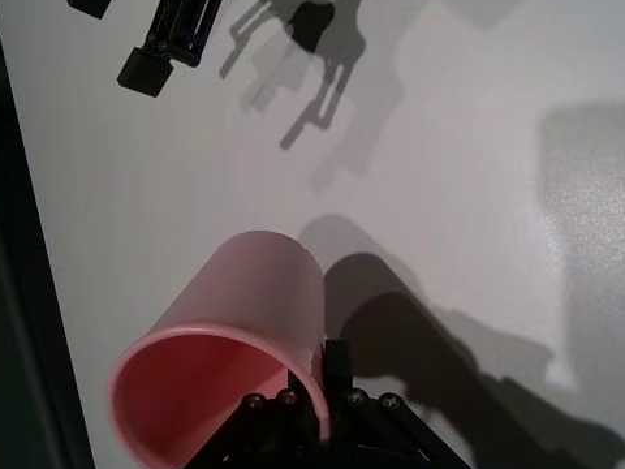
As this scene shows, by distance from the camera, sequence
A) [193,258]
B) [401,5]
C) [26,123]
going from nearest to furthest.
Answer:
[401,5]
[193,258]
[26,123]

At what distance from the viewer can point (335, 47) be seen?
0.980 ft

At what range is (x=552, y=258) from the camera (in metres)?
0.22

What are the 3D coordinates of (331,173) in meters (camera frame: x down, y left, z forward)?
(-0.035, -0.011, 0.295)

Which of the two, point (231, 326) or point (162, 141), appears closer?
point (231, 326)

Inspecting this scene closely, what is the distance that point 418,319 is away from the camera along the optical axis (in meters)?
0.26

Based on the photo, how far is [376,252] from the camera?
0.27m

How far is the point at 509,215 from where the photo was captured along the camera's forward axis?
0.24 metres

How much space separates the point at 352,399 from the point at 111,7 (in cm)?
44.3

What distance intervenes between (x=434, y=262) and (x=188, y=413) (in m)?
0.14

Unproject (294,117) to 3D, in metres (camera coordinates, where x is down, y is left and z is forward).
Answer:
(-0.072, 0.011, 0.313)

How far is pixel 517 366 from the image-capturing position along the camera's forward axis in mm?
230

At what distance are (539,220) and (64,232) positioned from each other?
16.14 inches

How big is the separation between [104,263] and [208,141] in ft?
0.50

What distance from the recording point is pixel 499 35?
0.24 metres

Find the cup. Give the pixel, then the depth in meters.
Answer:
(237, 331), 0.137 meters

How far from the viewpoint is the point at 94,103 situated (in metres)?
0.45

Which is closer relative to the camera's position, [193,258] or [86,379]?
[193,258]
